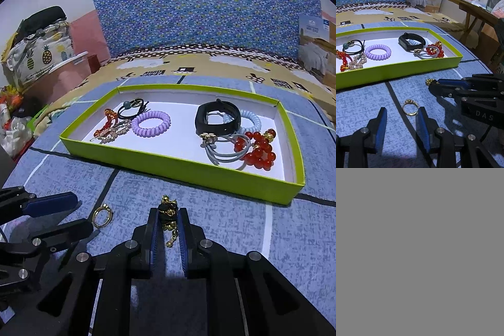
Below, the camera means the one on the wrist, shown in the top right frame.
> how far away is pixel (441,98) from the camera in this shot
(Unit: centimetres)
16.8
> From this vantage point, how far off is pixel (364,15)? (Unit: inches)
23.5
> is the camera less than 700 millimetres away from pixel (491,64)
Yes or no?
no
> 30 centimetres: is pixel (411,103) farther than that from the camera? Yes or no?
no
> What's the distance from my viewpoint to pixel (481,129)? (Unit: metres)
0.148
